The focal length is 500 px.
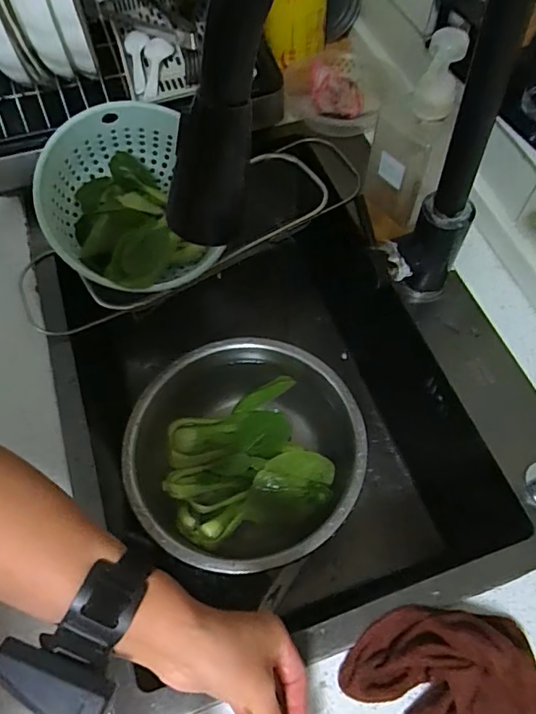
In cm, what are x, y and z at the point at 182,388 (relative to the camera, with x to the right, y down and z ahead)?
(-11.0, 4.1, 65.0)

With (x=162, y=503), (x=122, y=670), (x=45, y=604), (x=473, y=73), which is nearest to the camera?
(x=45, y=604)

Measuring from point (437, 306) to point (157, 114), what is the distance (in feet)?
1.258

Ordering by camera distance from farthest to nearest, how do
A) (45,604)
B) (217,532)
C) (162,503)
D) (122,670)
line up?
1. (162,503)
2. (217,532)
3. (122,670)
4. (45,604)

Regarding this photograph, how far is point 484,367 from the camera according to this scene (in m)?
0.514

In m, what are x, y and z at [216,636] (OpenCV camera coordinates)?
(-0.031, 0.171, 0.308)

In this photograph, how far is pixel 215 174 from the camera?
0.320 metres

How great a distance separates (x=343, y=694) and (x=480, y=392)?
0.981 feet

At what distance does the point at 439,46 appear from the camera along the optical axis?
41.2cm

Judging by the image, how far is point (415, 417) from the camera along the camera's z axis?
0.687 metres

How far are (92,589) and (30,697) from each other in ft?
0.202

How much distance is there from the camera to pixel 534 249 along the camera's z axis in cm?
53.6

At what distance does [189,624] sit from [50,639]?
0.262ft

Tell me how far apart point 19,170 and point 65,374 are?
0.868 feet

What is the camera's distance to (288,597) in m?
0.598

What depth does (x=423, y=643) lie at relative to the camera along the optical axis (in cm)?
38.4

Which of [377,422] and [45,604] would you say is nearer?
[45,604]

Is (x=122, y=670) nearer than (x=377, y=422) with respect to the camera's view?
Yes

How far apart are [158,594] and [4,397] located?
321 mm

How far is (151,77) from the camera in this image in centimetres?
65.4

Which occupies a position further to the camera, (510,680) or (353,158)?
(353,158)

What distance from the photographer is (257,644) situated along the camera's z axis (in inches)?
12.68

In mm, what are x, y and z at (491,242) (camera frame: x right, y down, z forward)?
(259, -133, 584)
